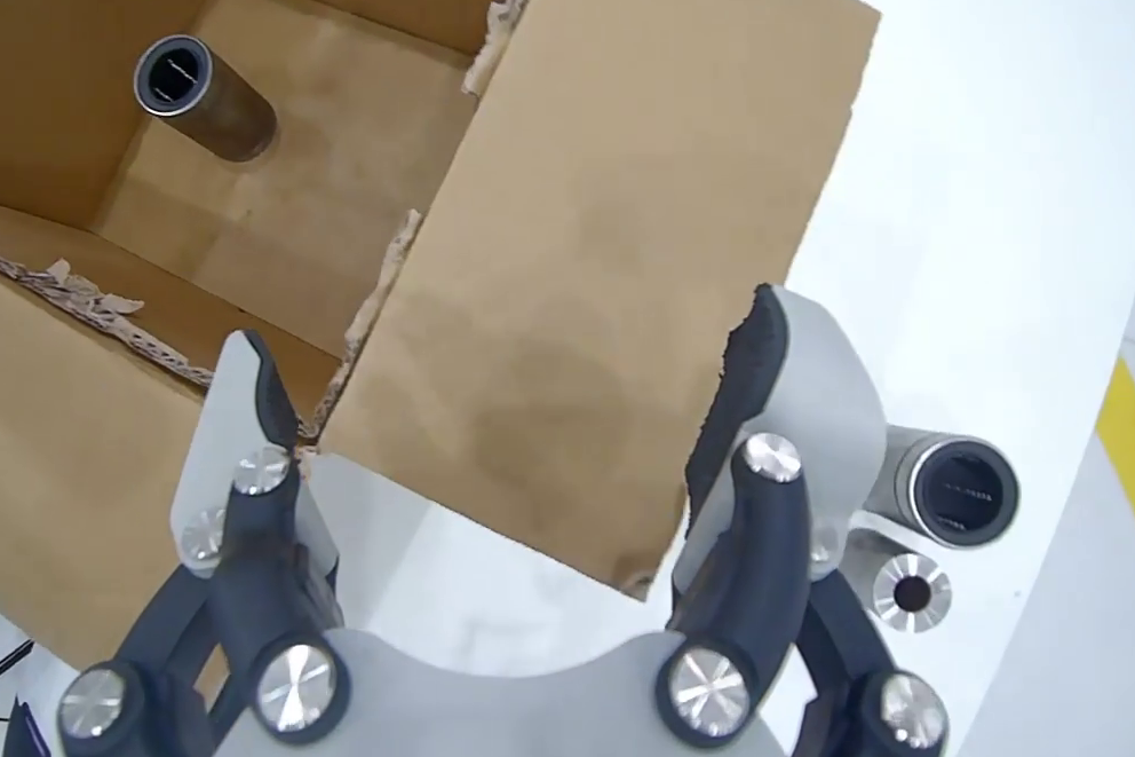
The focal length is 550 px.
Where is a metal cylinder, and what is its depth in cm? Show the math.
Pixel: (187, 85)
Edge pixels: (179, 129), (233, 68)
Size in the image = √((233 − 179)² + (129 − 68)²) = 81 px
True size ≈ 4.8 cm
Distance = focal length × true size ÷ size in the image = 550 × 4.8 ÷ 81 = 32.6 cm
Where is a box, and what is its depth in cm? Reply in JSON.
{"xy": [604, 97], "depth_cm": 18.8}
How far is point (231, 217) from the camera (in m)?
0.371
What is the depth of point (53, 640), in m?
0.201
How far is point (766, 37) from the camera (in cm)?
18.7
